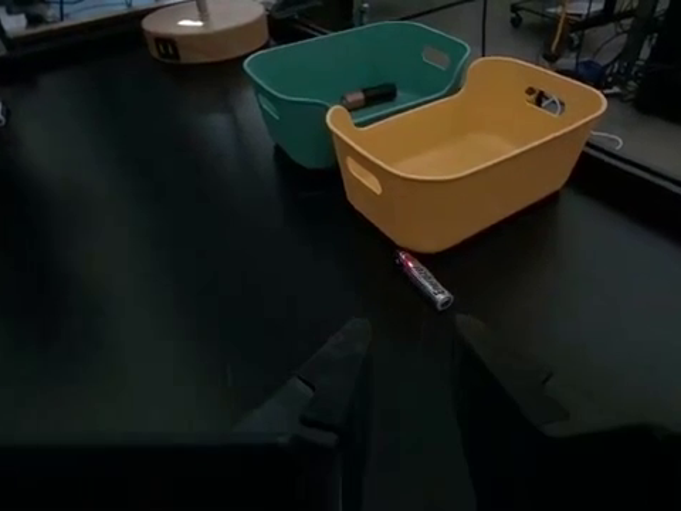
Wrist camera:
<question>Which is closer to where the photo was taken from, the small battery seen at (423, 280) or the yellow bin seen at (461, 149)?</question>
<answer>The small battery, I think.</answer>
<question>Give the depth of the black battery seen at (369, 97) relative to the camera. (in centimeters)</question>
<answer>Depth: 40.3 centimeters.</answer>
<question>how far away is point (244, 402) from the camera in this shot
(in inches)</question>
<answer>Depth: 8.1 inches.</answer>
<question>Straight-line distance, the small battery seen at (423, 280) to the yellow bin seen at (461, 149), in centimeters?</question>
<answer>Around 14.2 centimeters, point to point.</answer>
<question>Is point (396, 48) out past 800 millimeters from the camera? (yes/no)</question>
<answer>No</answer>
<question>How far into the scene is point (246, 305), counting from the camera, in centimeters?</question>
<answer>I'd estimate 24.7 centimeters.</answer>
